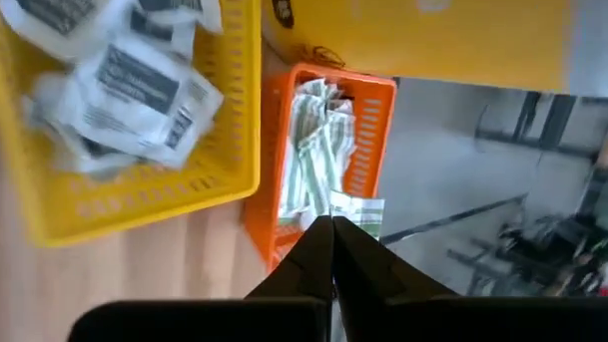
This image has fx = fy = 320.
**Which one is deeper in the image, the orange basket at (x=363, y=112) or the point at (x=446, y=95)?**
The point at (x=446, y=95)

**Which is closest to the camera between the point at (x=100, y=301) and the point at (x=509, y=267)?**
The point at (x=100, y=301)

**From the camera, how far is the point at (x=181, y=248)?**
24.6 cm

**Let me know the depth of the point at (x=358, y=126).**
28.7 cm

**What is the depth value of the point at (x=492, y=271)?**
244.7 cm

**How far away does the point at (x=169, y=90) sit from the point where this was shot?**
17.3 cm

